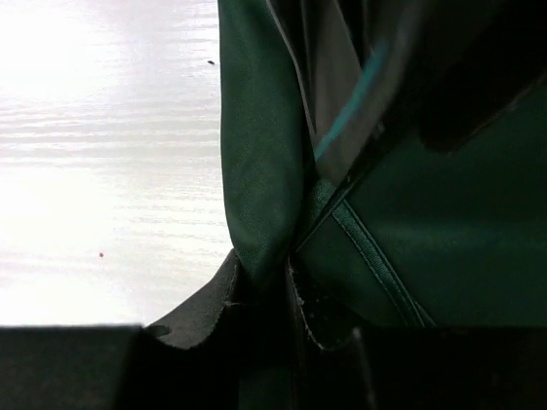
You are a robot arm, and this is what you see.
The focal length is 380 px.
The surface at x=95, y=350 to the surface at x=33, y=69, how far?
Approx. 19.0 cm.
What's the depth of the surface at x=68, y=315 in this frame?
Approx. 18.6 cm.
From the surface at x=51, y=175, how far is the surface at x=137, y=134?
Approx. 5.2 cm.
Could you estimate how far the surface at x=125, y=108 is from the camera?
Approx. 16.6 cm.
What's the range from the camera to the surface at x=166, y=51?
Approx. 15.8 cm.
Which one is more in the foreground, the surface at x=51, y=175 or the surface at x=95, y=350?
The surface at x=95, y=350.
